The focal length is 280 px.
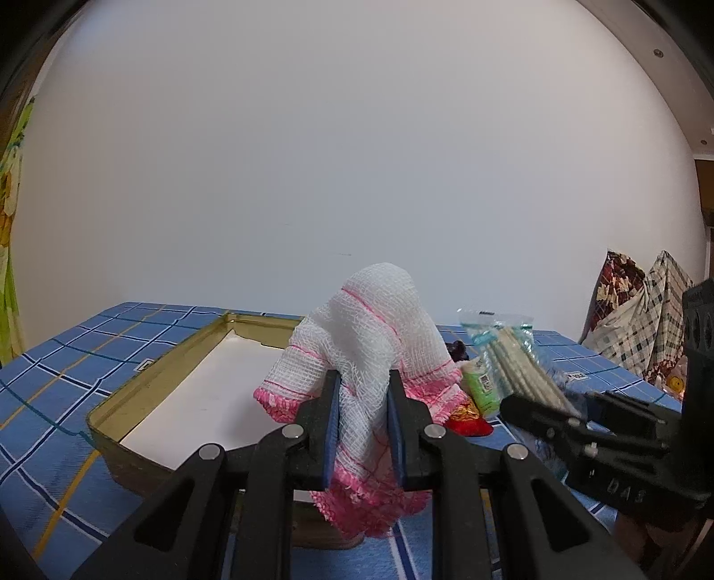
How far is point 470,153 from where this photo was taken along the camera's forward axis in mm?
542

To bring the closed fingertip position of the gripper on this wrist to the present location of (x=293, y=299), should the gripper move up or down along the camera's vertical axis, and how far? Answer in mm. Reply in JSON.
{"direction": "up", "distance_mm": 53}

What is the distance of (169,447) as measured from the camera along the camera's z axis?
0.17m

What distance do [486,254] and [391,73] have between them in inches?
19.52

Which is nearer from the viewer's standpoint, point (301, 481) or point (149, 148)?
point (301, 481)

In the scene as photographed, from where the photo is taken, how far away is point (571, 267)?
0.69m

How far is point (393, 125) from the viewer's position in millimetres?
497

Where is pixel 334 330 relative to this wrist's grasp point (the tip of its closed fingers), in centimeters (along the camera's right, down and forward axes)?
(-1.1, -2.4, -0.8)

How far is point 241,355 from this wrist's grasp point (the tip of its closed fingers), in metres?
0.29

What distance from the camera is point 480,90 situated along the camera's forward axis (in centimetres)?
48.9

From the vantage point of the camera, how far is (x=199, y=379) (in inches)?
11.08

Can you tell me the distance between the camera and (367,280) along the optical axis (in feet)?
0.40

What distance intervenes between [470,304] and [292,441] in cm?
65.3

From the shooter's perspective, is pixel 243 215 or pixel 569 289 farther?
pixel 569 289

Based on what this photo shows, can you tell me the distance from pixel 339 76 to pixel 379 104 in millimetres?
112

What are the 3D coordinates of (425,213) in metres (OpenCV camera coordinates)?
(0.142, -0.206, 0.567)

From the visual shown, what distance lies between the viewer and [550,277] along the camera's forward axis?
682 millimetres

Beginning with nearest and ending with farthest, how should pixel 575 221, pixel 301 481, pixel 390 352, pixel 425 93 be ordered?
pixel 301 481, pixel 390 352, pixel 425 93, pixel 575 221

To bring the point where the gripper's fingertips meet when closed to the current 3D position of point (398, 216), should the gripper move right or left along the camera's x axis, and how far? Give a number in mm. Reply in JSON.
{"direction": "right", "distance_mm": 82}

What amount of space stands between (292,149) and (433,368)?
1.720ft

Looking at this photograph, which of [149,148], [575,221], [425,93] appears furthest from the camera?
[575,221]

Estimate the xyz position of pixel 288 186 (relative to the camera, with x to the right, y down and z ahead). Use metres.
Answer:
(-0.143, -0.242, 0.499)

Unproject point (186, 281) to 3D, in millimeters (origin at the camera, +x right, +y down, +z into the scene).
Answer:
(-374, -57, 506)

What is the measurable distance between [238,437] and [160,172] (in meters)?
0.56

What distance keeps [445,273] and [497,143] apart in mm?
374

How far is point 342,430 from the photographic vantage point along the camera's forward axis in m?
0.10

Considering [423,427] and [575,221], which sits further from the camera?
[575,221]
